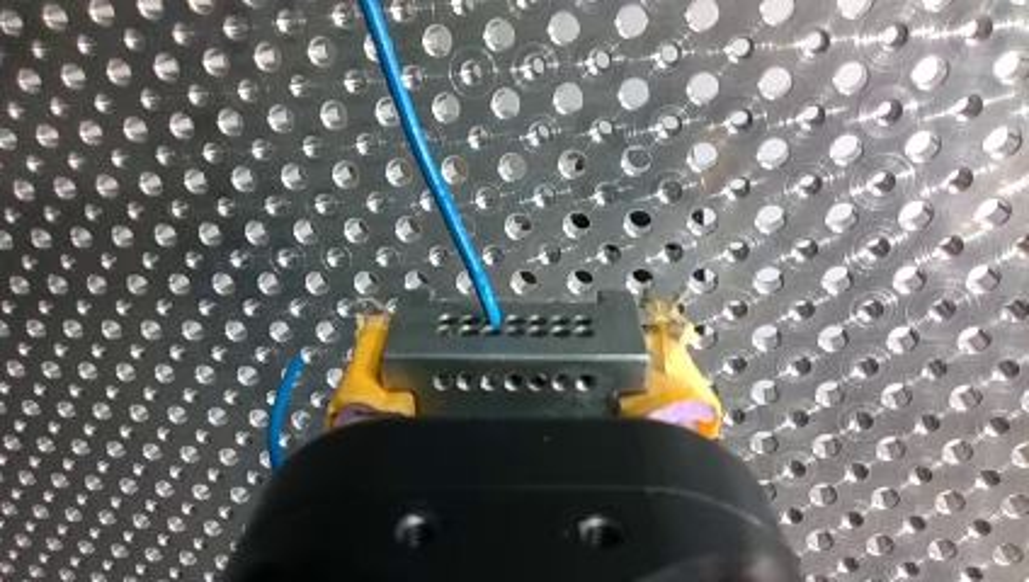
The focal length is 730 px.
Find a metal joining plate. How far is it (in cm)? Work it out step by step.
Position in the image: (547, 364)
Edge pixels: (384, 354), (646, 354)
Size in pixels = 646 - 384 = 262 px
Actual size ≈ 4.4 cm
Distance from the camera = focal length · actual size / size in pixels = 730 · 4.4 / 262 = 12.3 cm
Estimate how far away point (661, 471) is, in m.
0.083
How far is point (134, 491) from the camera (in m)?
0.363
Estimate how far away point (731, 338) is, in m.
0.262
